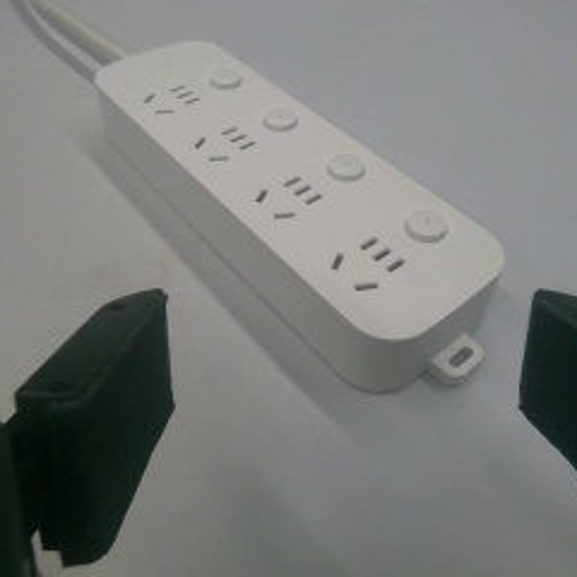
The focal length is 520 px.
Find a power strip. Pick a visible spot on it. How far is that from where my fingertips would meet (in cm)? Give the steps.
Where the fingertips would meet: pixel (329, 318), depth ≈ 11.2 cm
Power strip: pixel (369, 260), depth ≈ 17.5 cm
Ahead = object depth - fingertip depth = 17.5 - 11.2 = 6.3 cm
Right of the fingertips ≈ 1.8 cm
Down from the fingertips ≈ -1.6 cm
Total distance = √(ahead² + right² + down²) = √(6.3² + 1.8² + (-1.6)²) = 6.7 cm
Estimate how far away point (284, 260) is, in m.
0.175
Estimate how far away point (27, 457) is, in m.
0.067
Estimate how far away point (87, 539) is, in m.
0.070
